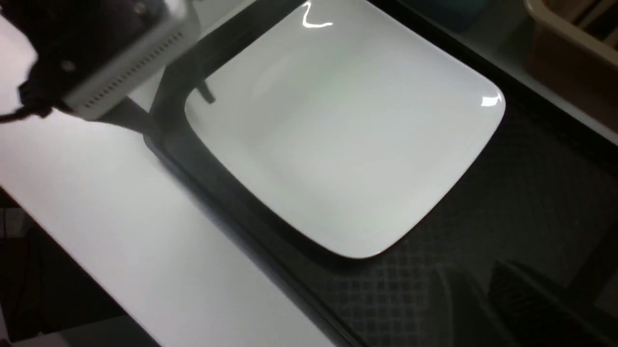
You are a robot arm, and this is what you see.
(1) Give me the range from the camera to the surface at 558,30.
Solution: Approximately 37.1 cm.
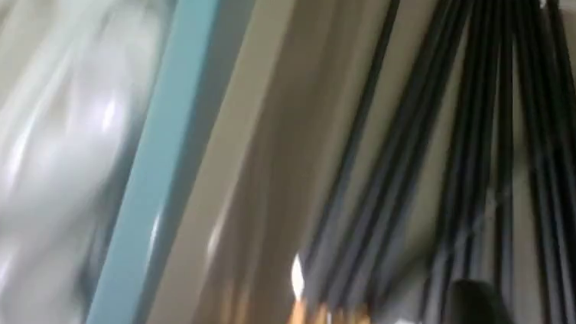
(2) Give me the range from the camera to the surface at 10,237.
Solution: Approximately 24.1 cm.
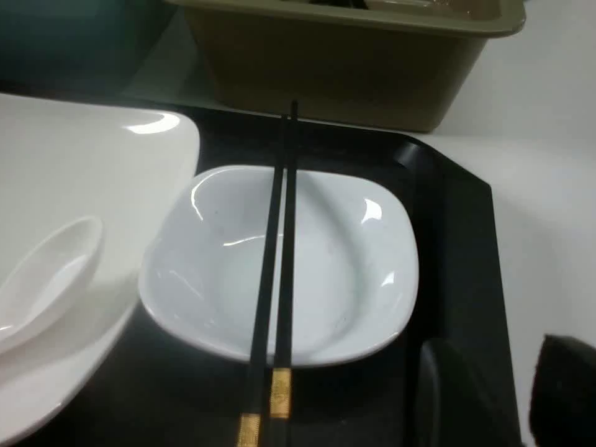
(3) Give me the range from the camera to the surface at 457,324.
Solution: Approximately 23.3 cm.
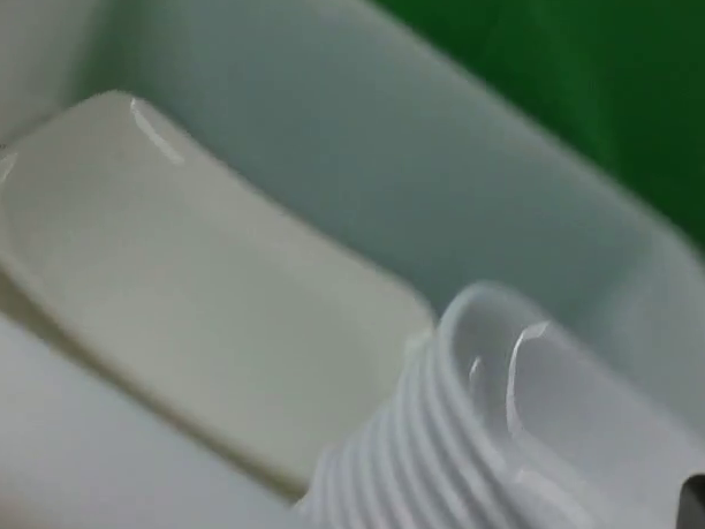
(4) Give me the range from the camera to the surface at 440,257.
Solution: Approximately 63.0 cm.
